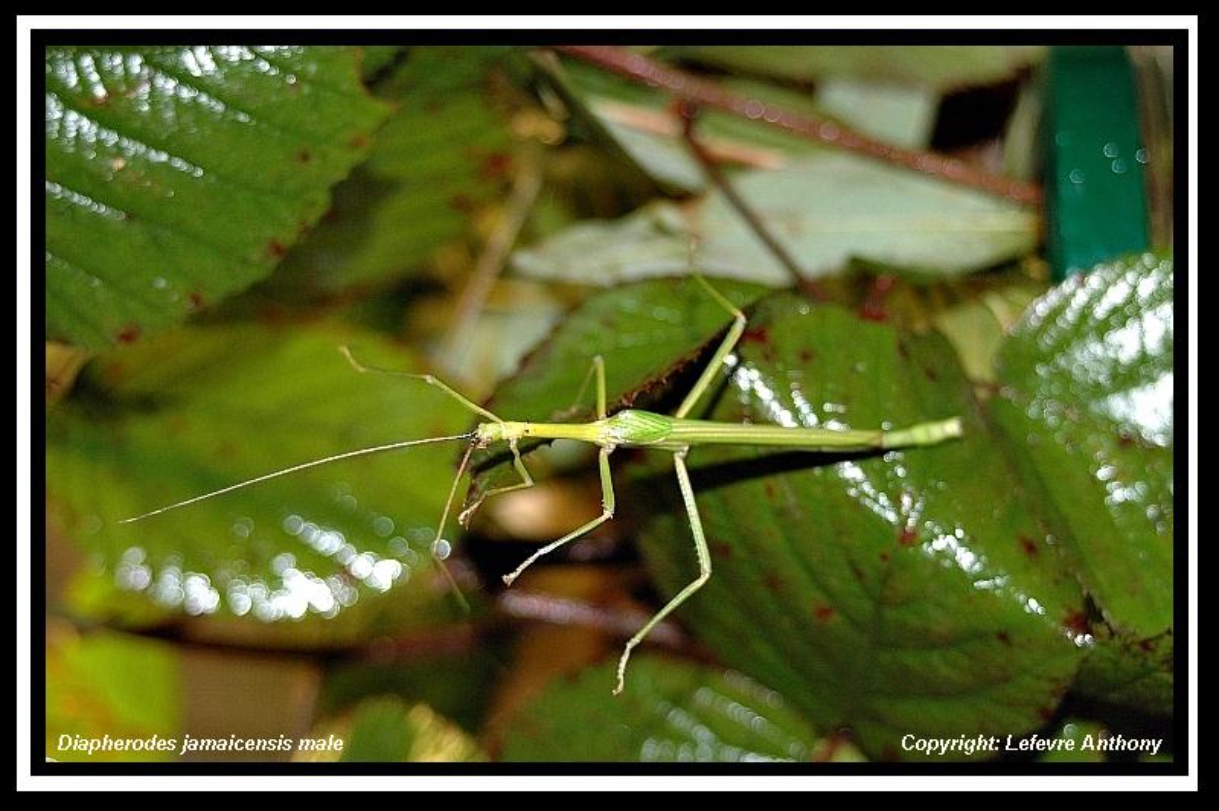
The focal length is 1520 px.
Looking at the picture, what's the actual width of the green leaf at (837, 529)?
6.3cm
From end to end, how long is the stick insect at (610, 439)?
11.9cm
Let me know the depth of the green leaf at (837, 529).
21.0cm
